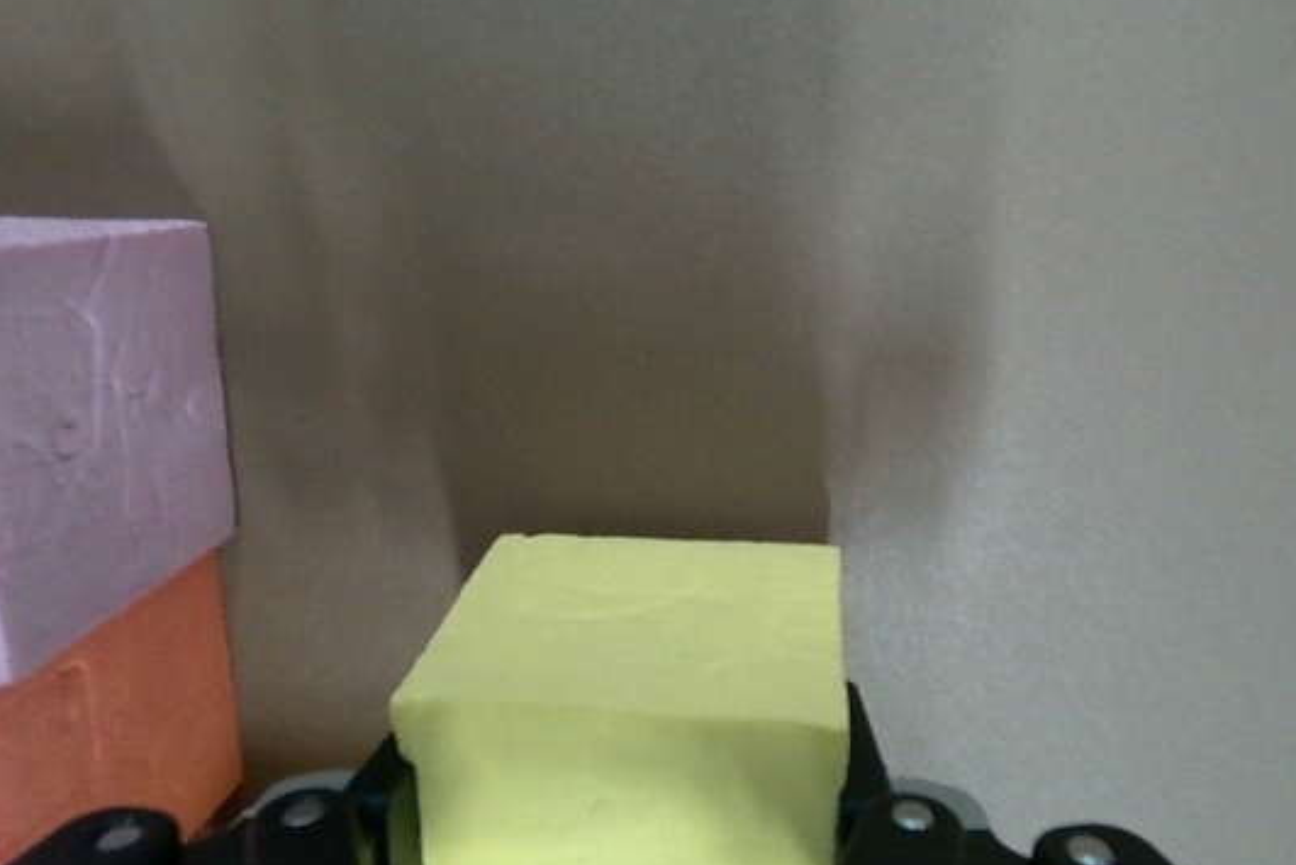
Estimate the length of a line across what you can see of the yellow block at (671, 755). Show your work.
Physical size ≈ 5.9 cm
Endpoints: (408, 755), (844, 755)
Apparent size = 844 − 408 = 436 px
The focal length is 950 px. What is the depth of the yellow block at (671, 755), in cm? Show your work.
Distance from the camera = focal length × physical size ÷ apparent size = 950 × 5.9 ÷ 436 = 12.9 cm
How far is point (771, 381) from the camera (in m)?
0.17
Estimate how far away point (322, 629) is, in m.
0.20
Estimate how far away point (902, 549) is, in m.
0.18
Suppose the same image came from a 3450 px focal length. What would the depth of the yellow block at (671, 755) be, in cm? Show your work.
Distance from the camera = focal length × physical size ÷ apparent size = 3450 × 5.9 ÷ 436 = 46.7 cm
